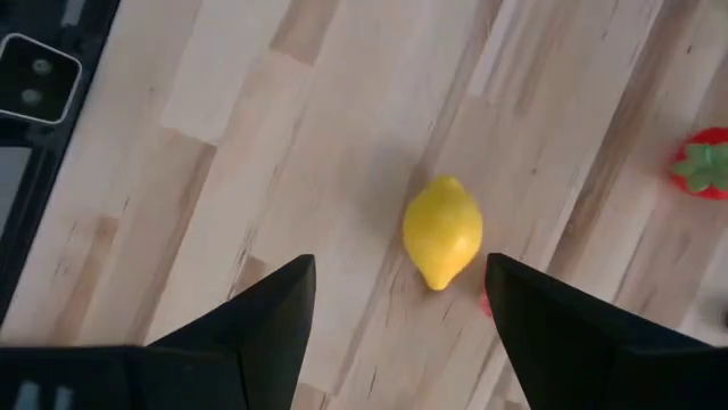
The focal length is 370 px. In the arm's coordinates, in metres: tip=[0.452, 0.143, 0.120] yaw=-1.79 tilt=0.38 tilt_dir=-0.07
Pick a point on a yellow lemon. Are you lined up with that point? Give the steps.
Yellow lemon: pixel (444, 220)
Going straight down, the gripper lands at: (398, 240)
Offset right in the picture ≈ 0.023 m
Offset up in the picture ≈ 0.013 m
Picture right, in the arm's axes = (cos(yaw), sin(yaw)) = (cos(-1.79), sin(-1.79)) = (-0.217, -0.976)
Picture up, in the arm's axes = (-sin(yaw), cos(yaw)) = (0.976, -0.217)
Move = offset right × picture right + offset up × picture up = 0.023 × (-0.217, -0.976) + 0.013 × (0.976, -0.217) = (0.008, -0.025) m
Target = tip + move = (0.452, 0.143) + (0.008, -0.025) = (0.460, 0.118) m
Length of the move = √(0.008² + (-0.025)²) = 0.026 m
Lined up (within 0.02 m)? 0.026 ≥ 0.02, so no
